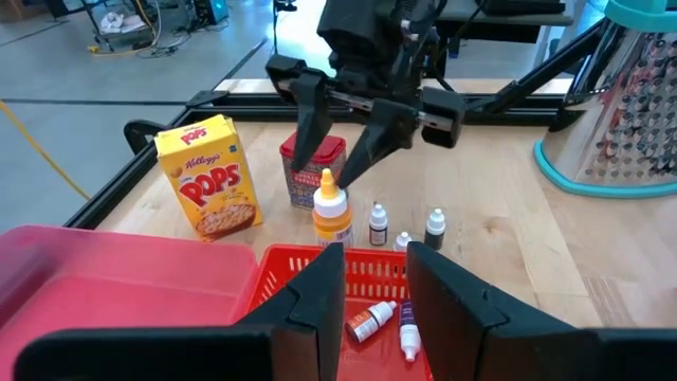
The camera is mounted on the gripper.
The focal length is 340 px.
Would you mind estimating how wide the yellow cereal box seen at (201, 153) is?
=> 7.0 centimetres.
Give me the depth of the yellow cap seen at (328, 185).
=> 27.3 centimetres.
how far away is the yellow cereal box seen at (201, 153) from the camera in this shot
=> 31.5 centimetres.
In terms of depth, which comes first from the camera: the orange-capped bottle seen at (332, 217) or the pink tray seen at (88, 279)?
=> The orange-capped bottle.
